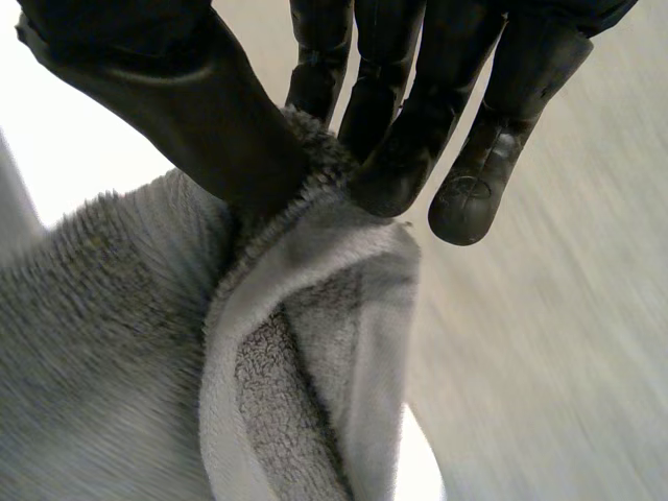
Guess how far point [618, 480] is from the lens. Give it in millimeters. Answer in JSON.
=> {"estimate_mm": 538}
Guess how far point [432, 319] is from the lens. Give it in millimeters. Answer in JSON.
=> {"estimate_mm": 608}
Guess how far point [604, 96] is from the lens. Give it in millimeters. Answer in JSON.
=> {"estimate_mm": 489}
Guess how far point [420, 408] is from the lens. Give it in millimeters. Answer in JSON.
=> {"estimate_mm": 633}
